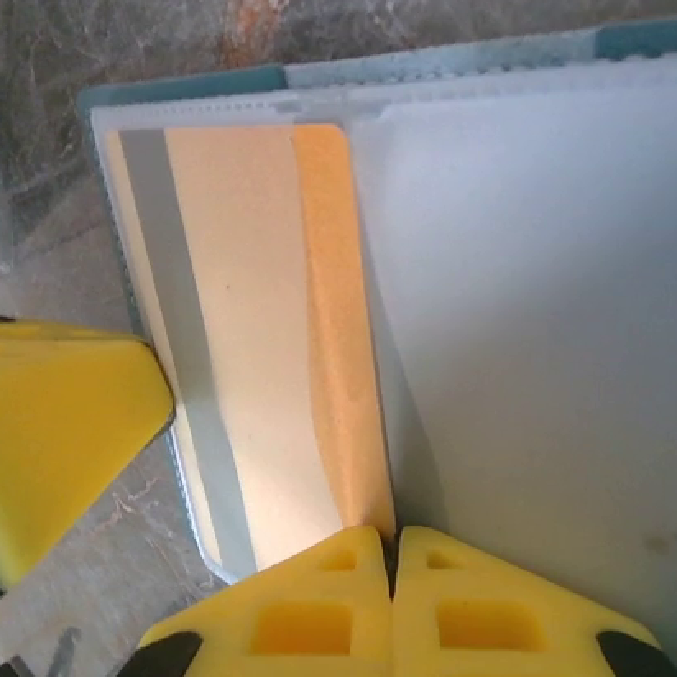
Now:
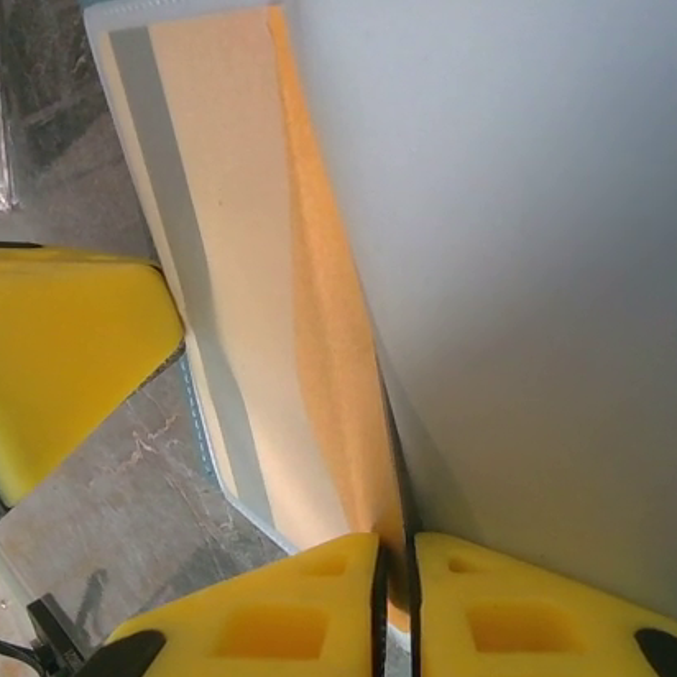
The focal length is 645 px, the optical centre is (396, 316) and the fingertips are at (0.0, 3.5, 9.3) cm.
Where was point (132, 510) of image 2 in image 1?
[110, 569]
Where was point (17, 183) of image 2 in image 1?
out of view
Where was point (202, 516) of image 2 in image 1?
[182, 576]
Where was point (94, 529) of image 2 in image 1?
[69, 589]
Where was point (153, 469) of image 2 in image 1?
[133, 529]
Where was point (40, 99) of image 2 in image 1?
[25, 175]
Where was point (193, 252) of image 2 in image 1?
[191, 330]
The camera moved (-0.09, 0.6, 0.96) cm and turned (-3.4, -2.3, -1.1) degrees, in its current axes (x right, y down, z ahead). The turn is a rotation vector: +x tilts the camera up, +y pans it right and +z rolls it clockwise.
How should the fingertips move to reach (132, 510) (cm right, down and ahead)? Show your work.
Same point in image 1: (110, 569)
Lens distortion: small, but the shift is too small to rely on once the turn is undone
Estimated depth ≈ 22.0 cm
Right of the camera = (x - centre x) × depth / focal length = (132 - 396) × 22.0 / 645 = -9.0 cm
Down from the camera = (y - centre y) × depth / focal length = (510 - 316) × 22.0 / 645 = 6.6 cm
From the fingertips = (right, down, depth) - fingertips = (-9.0, 6.6, 22.0) - (0.0, 3.5, 9.3) = (-9.0, 3.1, 12.7) cm
If I closed now, would that point be between the fingertips? no
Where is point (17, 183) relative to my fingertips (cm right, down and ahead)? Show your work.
Same point in image 1: out of view, so can't triangulate
Estimated depth ≈ 19.1 cm
Right of the camera ≈ -11.4 cm
Down from the camera ≈ -4.0 cm
From the fingertips = (right, down, depth) - fingertips = (-11.4, -4.0, 19.1) - (0.0, 3.5, 9.3) = (-11.4, -7.5, 9.8) cm
If I closed now, would that point be between the fingertips? no
